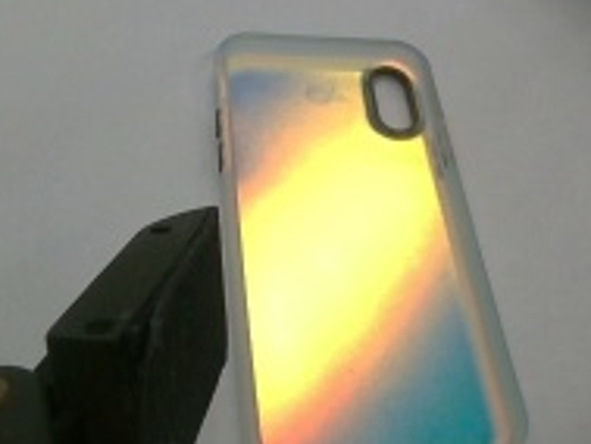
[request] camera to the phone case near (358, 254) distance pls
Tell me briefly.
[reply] The camera sees the phone case near (358, 254) at a depth of 20.2 cm.
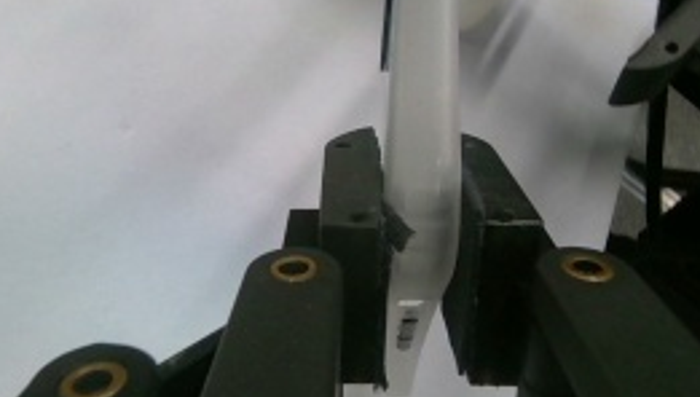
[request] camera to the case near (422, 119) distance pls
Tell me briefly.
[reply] The camera sees the case near (422, 119) at a depth of 9.2 cm.
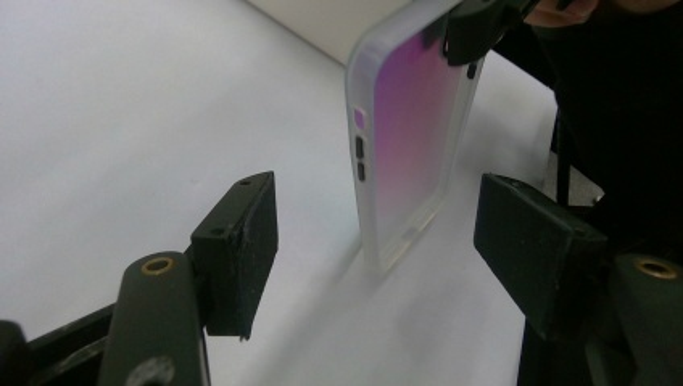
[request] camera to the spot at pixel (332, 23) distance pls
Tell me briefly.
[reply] The camera sees the spot at pixel (332, 23) at a depth of 30.4 cm.
